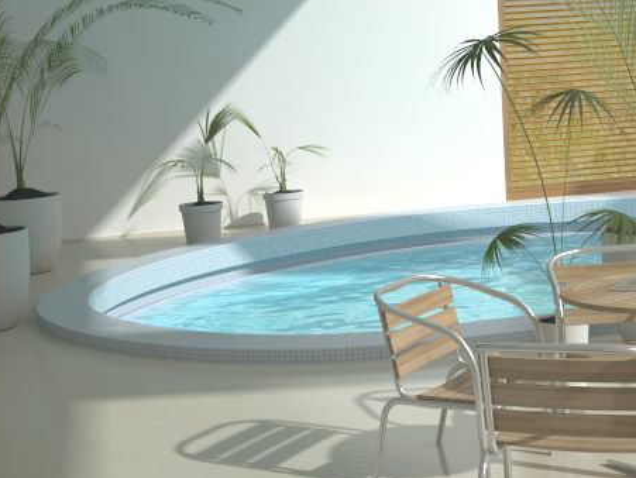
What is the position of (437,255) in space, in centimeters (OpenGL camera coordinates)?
(113, -16, -1172)

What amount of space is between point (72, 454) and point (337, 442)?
1138 millimetres

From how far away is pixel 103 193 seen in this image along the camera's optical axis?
1251 centimetres

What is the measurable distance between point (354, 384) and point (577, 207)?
679 cm

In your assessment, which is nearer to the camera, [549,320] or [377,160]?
[549,320]

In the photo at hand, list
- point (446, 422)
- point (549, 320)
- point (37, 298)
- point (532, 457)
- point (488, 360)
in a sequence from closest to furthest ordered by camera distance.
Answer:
1. point (488, 360)
2. point (532, 457)
3. point (446, 422)
4. point (549, 320)
5. point (37, 298)

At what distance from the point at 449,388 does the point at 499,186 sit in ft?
28.8

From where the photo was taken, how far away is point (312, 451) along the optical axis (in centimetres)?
516

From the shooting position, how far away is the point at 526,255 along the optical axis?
11.4 m

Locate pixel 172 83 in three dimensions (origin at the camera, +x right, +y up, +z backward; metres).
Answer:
(-1.44, 1.54, -12.50)

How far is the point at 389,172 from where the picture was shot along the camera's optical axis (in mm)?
12999

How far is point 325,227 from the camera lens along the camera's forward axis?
1177 cm

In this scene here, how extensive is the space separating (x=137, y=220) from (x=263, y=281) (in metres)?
2.18

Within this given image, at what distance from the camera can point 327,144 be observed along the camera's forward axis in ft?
42.2

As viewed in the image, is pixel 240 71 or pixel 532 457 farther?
pixel 240 71

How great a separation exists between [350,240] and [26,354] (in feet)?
16.4

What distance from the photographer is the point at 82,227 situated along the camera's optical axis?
41.1 feet

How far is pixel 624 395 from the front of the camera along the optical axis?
3657 mm

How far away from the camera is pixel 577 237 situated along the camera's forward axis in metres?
12.3

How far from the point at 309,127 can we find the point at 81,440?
24.8ft

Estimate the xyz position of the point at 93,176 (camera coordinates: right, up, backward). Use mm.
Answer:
(-2224, 615, -12477)

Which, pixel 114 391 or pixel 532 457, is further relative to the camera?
pixel 114 391

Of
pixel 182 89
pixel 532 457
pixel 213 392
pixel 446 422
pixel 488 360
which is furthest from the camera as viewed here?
pixel 182 89
